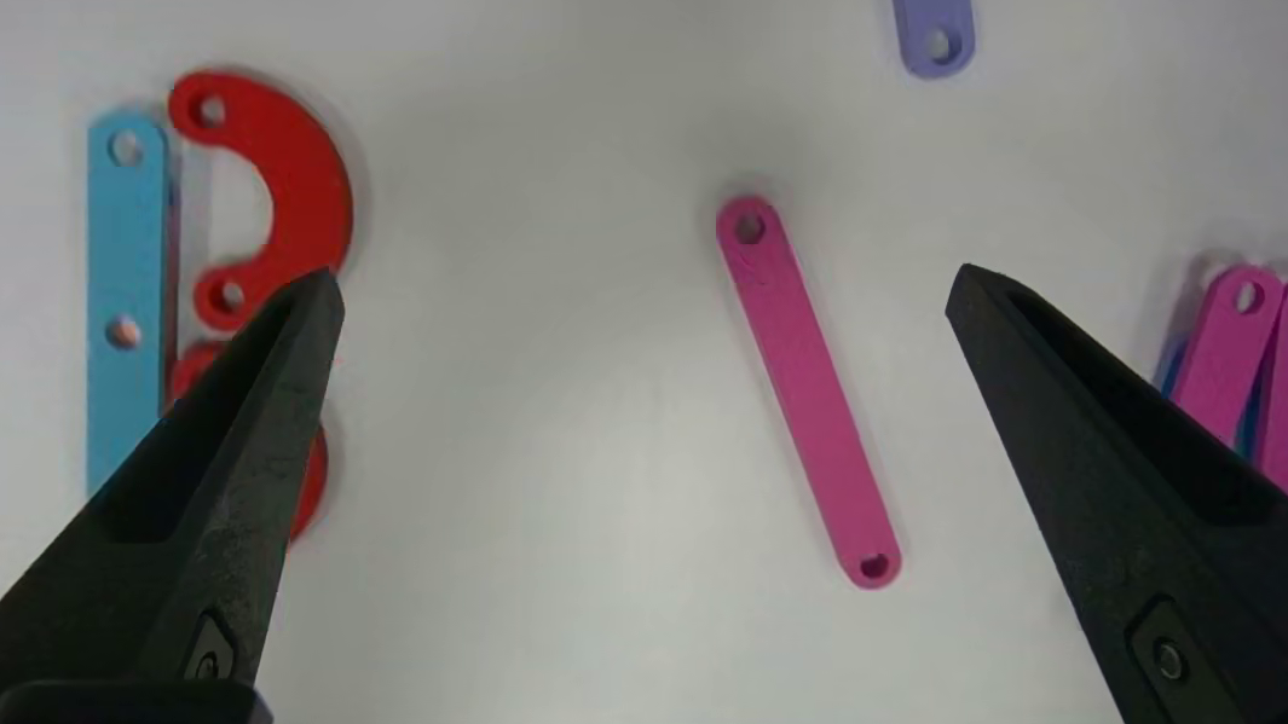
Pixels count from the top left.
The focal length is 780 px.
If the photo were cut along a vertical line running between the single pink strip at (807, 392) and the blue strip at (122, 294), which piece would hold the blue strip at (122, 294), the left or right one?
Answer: left
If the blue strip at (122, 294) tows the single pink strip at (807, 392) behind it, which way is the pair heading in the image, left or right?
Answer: left
